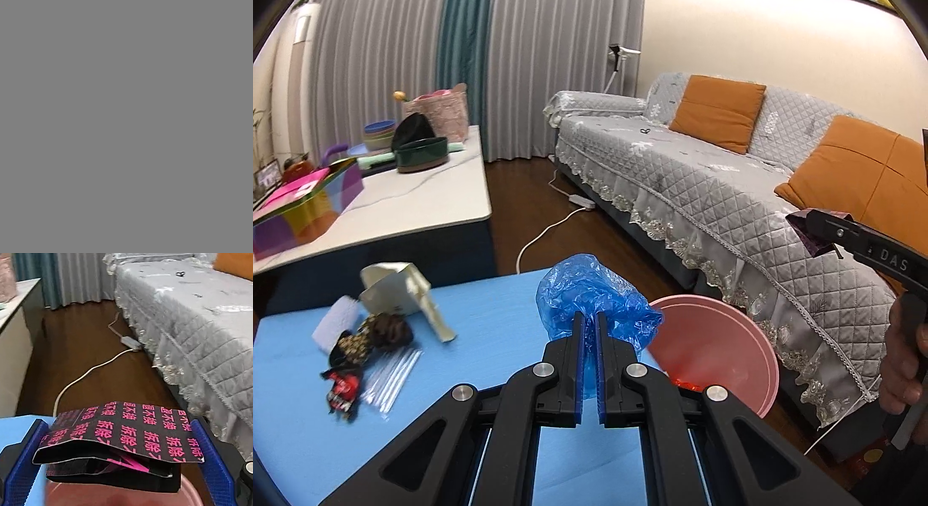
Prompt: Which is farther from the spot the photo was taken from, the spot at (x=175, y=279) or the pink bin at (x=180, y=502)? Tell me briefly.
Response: It's the spot at (x=175, y=279).

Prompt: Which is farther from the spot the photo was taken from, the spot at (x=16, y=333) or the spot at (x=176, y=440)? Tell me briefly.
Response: It's the spot at (x=16, y=333).

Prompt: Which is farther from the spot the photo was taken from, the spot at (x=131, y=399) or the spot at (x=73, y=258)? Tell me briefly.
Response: It's the spot at (x=73, y=258).

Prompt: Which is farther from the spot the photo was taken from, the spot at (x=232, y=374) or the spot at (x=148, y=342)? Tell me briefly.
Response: It's the spot at (x=148, y=342).

